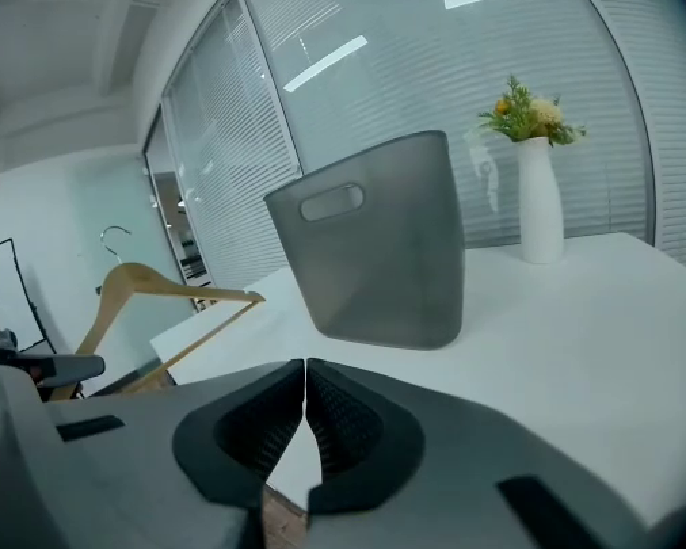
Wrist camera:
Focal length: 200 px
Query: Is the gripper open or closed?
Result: The gripper is closed, with its fingertips together.
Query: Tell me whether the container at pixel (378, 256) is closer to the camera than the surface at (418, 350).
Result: Yes
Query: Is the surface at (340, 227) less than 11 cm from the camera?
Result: No
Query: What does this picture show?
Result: A gripper's camera view of a white table with a grey bin and a white vase of flowers on it, a wooden clothes hanger to the left, and glass panels with blinds behind.
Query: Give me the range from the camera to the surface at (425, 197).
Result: About 17.6 cm
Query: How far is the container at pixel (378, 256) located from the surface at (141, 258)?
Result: About 244.4 cm
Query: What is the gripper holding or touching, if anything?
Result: There is nothing visible between its fingers.
